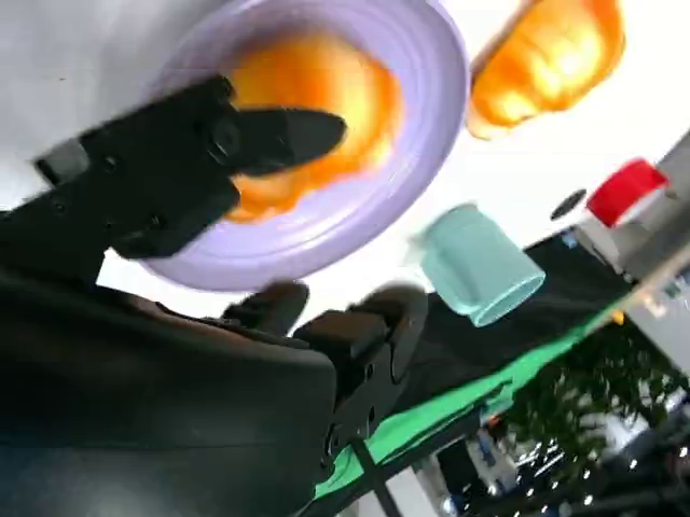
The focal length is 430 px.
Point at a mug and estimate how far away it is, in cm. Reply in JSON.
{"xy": [482, 275], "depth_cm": 35.9}
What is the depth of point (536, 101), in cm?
25.1
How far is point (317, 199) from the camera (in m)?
0.28
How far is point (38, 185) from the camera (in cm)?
17.7
